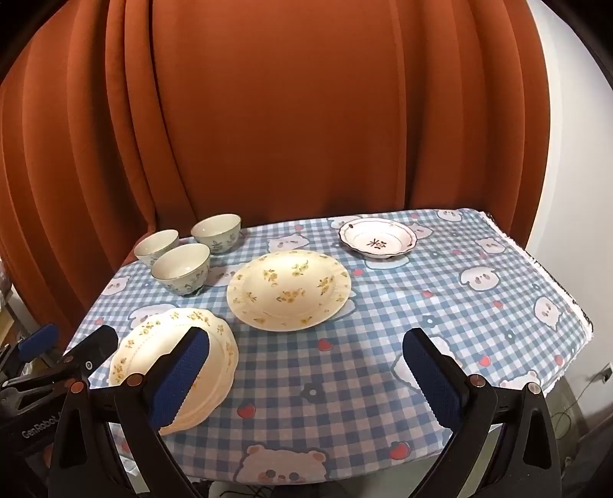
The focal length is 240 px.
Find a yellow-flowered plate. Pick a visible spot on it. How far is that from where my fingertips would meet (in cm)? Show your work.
Where the fingertips would meet: at (306, 327), depth ≈ 12.9 cm
Yellow-flowered plate: at (286, 291), depth ≈ 41.1 cm
Ahead = object depth - fingertip depth = 41.1 - 12.9 = 28.2 cm
Right of the fingertips ≈ -3.3 cm
Down from the fingertips ≈ 1.4 cm
Total distance = √(ahead² + right² + down²) = √(28.2² + (-3.3)² + 1.4²) = 28.4 cm
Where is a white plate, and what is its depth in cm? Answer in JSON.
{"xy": [375, 237], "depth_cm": 54.1}
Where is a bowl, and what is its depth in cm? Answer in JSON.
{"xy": [158, 243], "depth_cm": 52.4}
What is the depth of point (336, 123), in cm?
49.7
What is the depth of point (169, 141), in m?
0.465
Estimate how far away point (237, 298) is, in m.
0.361
